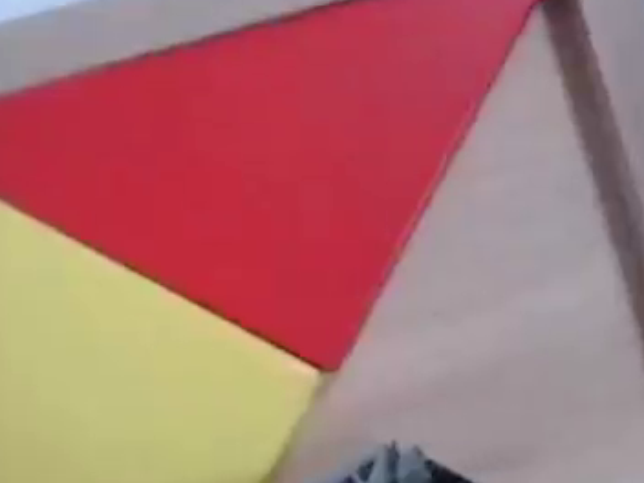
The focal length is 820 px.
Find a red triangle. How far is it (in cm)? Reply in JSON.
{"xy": [257, 167], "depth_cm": 11.5}
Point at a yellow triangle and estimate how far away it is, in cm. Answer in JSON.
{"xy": [127, 418], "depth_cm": 11.4}
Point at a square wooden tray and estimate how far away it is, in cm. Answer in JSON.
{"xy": [553, 341], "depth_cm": 12.6}
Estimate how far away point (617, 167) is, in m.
0.122
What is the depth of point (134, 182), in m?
0.114
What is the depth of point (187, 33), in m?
0.114
